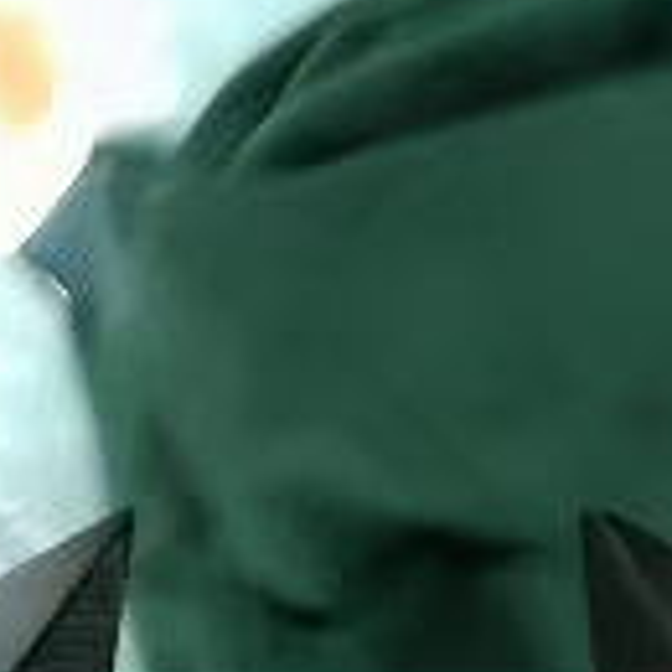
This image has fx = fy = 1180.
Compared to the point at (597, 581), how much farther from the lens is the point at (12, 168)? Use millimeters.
183

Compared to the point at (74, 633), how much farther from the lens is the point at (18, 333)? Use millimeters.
223

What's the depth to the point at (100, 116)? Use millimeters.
347

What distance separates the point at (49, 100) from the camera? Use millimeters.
355

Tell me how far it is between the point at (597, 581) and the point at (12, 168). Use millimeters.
248

